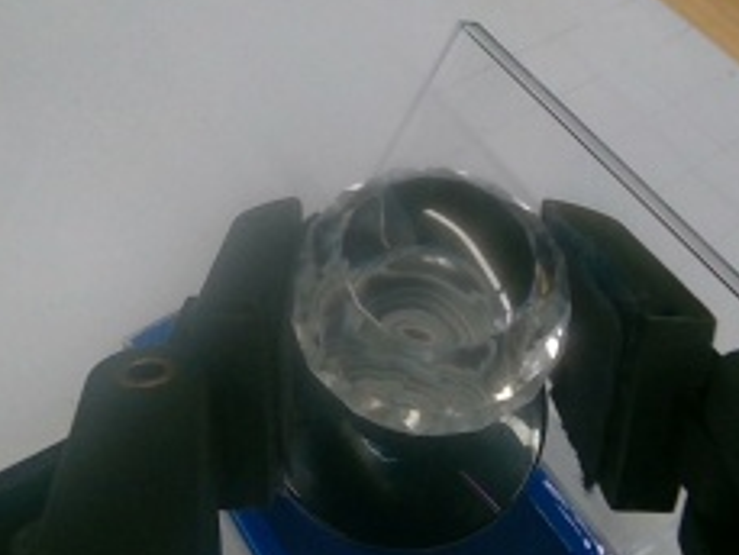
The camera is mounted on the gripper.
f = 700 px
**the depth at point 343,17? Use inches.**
approx. 12.6 inches

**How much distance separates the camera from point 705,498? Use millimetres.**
approx. 73 millimetres

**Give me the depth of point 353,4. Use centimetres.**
approx. 32.5 centimetres

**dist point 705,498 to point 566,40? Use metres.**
approx. 0.295 metres

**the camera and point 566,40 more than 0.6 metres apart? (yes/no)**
no

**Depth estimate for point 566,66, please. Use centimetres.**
approx. 32.0 centimetres

